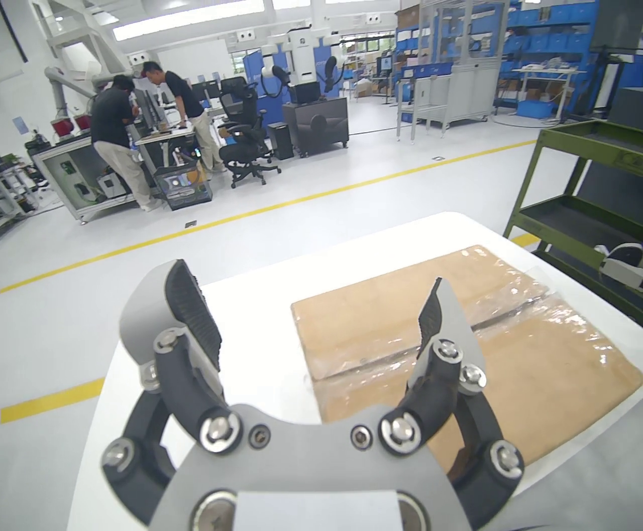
- How far back from the lens is the spot at (331, 221)? Answer in a sentence.
- The camera is separated from the spot at (331, 221) by 6.8 ft.
- How far is the spot at (95, 27) away from the spot at (451, 43)? Answer in a sentence.
- The distance of the spot at (95, 27) from the spot at (451, 43) is about 22.2 ft.
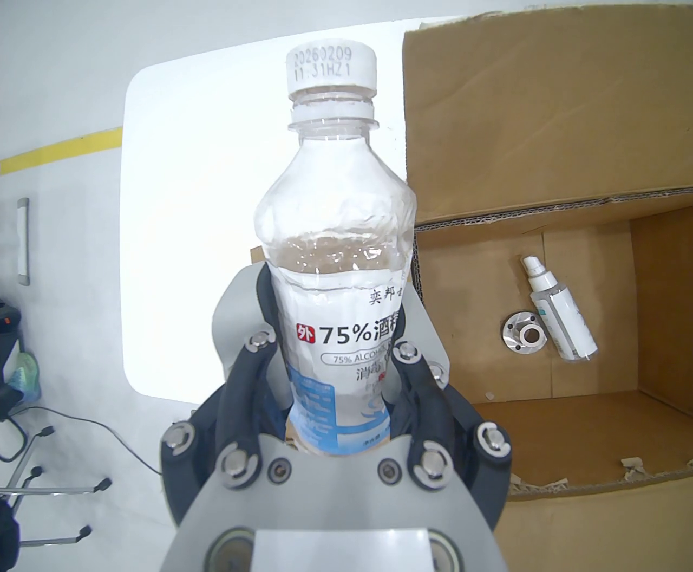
- How far back from the lens is the spot at (175, 264)? Answer in a sentence.
- The camera is separated from the spot at (175, 264) by 1.4 ft.
- How far is the spot at (196, 203) away from the spot at (259, 325)? Answer in a sentence.
- The distance of the spot at (196, 203) from the spot at (259, 325) is about 1.4 ft.
